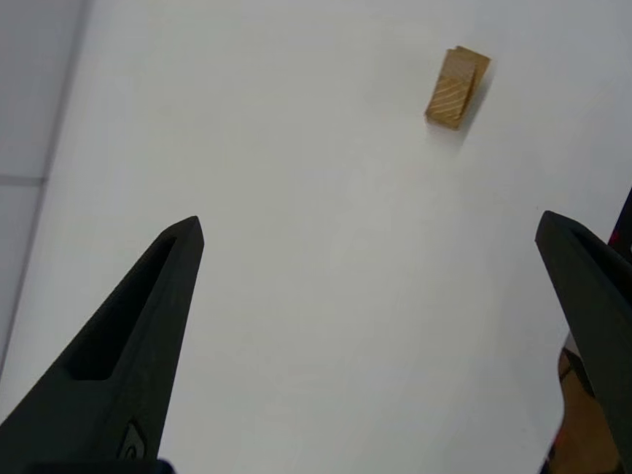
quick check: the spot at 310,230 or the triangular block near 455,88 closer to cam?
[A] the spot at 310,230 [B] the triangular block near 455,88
[B]

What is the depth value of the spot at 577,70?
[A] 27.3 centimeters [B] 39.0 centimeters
[B]

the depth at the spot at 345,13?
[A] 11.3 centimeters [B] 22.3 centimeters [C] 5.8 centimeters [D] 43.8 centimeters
[D]

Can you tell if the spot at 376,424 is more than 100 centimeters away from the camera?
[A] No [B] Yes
[A]

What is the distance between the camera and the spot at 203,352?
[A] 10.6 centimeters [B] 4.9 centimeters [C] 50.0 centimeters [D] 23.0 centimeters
[C]

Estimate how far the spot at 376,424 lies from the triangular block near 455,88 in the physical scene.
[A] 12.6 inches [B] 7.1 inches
[A]

